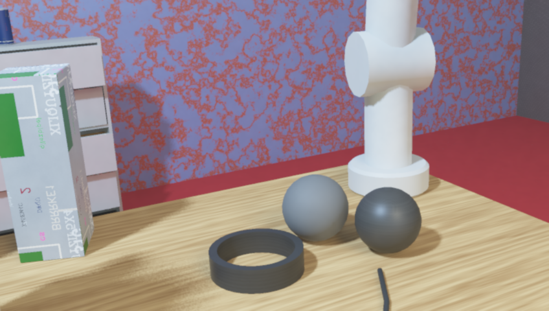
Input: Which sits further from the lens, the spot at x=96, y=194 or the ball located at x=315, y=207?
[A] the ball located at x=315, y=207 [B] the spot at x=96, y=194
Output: B
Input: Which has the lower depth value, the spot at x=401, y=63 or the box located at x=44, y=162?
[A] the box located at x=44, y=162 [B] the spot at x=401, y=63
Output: A
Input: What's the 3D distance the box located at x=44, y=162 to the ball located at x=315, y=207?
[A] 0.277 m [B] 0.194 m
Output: A
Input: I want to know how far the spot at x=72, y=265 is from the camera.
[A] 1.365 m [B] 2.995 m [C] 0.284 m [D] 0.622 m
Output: D
